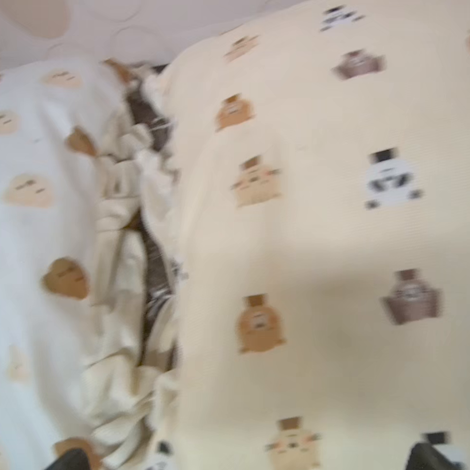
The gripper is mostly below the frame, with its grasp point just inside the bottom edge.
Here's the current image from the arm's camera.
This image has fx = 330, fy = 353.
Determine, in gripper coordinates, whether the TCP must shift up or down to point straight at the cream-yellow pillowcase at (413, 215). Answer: up
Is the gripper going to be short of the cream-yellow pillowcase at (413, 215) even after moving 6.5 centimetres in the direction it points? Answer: yes
